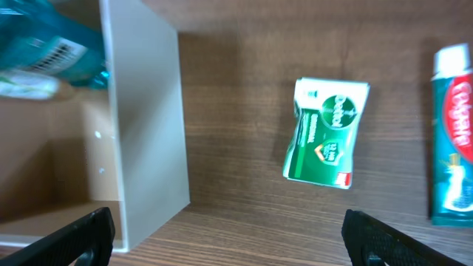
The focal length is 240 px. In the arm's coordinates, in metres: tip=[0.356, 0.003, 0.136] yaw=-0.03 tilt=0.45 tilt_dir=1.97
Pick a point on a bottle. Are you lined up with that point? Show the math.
Bottle: at (52, 46)
Where the gripper would land: (263, 165)
Gap right in the image ≈ -0.144 m
Gap up in the image ≈ 0.094 m
Image right, in the arm's axes = (cos(yaw), sin(yaw)) = (cos(-0.03), sin(-0.03)) = (1.000, -0.030)
Image up, in the arm's axes = (-sin(yaw), cos(yaw)) = (0.030, 1.000)
Move = gap right * image right + gap up * image up = -0.144 * (1.000, -0.030) + 0.094 * (0.030, 1.000) = (-0.141, 0.098) m
Goal = tip + move = (0.356, 0.003) + (-0.141, 0.098) = (0.215, 0.101) m
Distance to move = sqrt((-0.141)^2 + 0.098^2) = 0.172 m
Lined up (within 0.02 m)? 0.172 >= 0.02, so no
